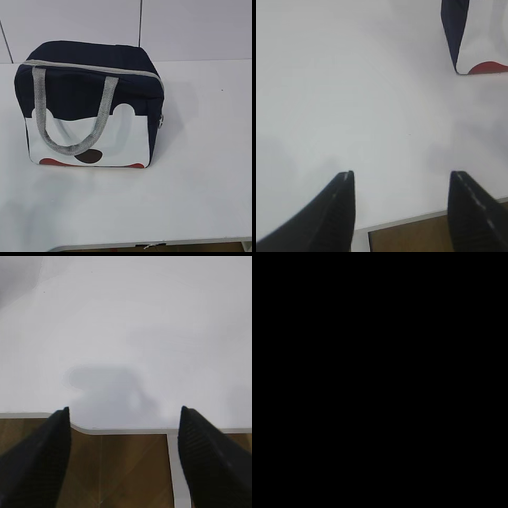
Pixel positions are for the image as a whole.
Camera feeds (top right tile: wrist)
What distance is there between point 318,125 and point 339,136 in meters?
0.036

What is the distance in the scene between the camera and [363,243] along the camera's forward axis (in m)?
0.325

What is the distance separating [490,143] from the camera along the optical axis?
14.09 inches

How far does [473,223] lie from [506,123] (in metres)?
0.318

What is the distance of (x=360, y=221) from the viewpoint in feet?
1.026

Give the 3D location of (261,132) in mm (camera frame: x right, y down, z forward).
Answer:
(-155, 8, 389)

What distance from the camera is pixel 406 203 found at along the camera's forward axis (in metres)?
0.320

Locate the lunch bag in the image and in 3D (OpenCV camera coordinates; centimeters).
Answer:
[503, 47], at (15.5, -9.9, 36.2)

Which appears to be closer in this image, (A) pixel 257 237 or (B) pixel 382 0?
(A) pixel 257 237

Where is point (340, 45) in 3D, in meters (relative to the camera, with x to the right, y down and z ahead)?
(-0.068, -0.134, 0.488)

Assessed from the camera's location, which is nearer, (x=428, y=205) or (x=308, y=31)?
(x=428, y=205)

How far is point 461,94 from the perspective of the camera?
0.408 m

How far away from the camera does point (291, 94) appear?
1.401ft

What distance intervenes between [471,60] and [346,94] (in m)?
0.178

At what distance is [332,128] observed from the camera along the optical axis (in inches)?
15.19

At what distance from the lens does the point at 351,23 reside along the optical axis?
0.522m

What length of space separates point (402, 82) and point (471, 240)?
35.3 cm
